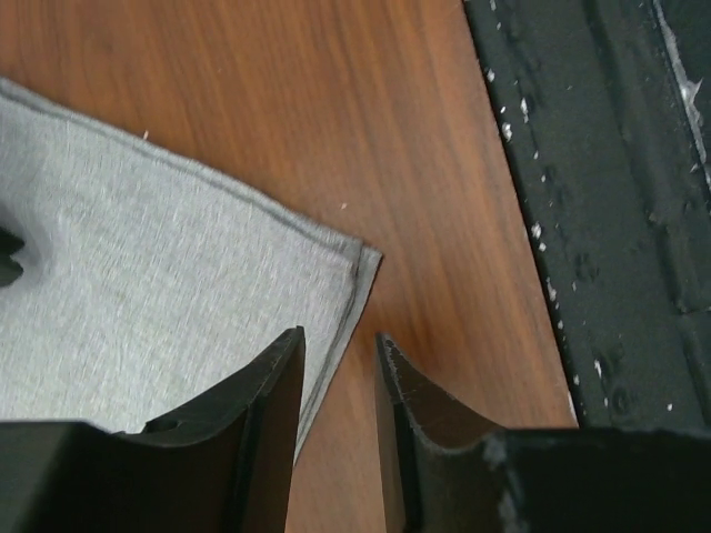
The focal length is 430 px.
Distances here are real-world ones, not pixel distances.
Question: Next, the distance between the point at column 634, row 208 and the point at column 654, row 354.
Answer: Close to 55 mm.

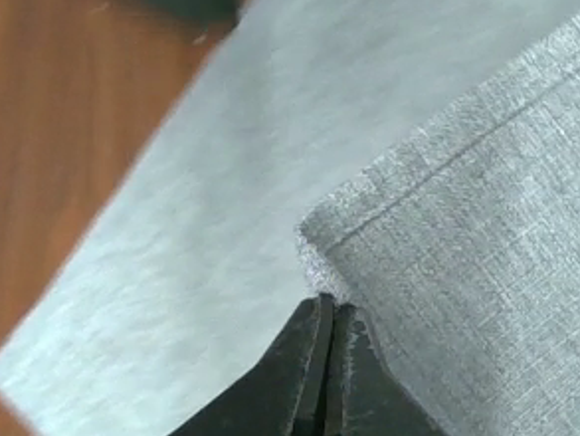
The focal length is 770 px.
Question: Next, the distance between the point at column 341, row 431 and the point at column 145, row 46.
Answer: Close to 187 mm.

